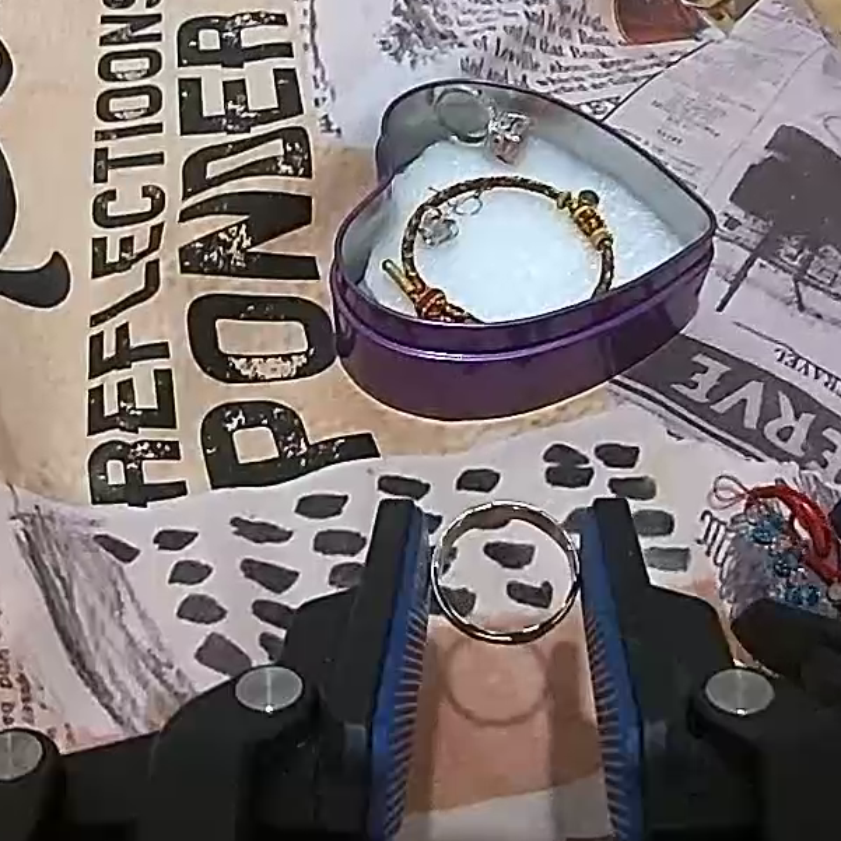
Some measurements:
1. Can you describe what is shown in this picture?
A gripper holds a shiny metal ring above a printed and sketched surface, near an open heart-shaped tin containing a braided bracelet and other jewellery.
2. Teleop here, how wide is the purple heart-shaped tin at x=368, y=335 so I can set the jaws in mm? Return JSON.
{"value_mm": 94}
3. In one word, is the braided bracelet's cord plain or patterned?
Patterned
4. I'd like the distance from the camera to the purple heart-shaped tin at x=368, y=335. I need it in mm. Return JSON.
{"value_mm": 203}
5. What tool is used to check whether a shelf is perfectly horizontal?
A spirit level
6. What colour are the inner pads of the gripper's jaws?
Blue
